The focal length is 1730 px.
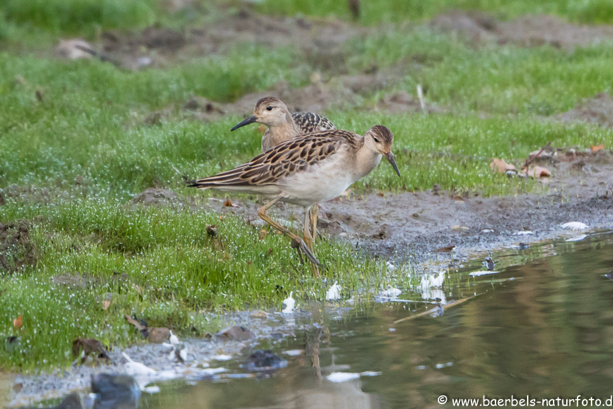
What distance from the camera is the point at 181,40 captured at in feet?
140

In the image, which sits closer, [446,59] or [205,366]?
[205,366]

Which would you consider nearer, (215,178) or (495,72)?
(215,178)

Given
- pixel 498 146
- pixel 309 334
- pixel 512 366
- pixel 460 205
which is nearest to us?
pixel 512 366

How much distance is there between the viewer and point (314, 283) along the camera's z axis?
15.8m

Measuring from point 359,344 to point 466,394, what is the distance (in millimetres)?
2288

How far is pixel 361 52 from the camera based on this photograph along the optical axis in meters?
37.6

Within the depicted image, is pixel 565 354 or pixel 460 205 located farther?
pixel 460 205

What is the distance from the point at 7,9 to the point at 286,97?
55.9 ft

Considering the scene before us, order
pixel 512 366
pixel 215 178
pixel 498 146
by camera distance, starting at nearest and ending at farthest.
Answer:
pixel 512 366 → pixel 215 178 → pixel 498 146

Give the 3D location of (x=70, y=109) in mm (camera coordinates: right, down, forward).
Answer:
(-3983, -1610, 29134)

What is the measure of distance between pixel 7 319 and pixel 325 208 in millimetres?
8059

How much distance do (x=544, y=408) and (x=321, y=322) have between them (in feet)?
14.0

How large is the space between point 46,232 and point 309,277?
300 centimetres

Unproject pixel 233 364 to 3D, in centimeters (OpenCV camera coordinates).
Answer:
(-52, 113, 1221)

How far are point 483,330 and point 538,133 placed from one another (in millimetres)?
13795

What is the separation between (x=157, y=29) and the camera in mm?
44722

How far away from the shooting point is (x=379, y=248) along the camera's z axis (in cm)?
1861

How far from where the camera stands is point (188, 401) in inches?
423

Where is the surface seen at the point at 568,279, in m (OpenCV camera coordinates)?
(2.37, 0.67, 15.60)

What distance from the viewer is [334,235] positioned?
19.3m

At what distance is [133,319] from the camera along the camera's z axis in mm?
13607

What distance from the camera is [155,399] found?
431 inches
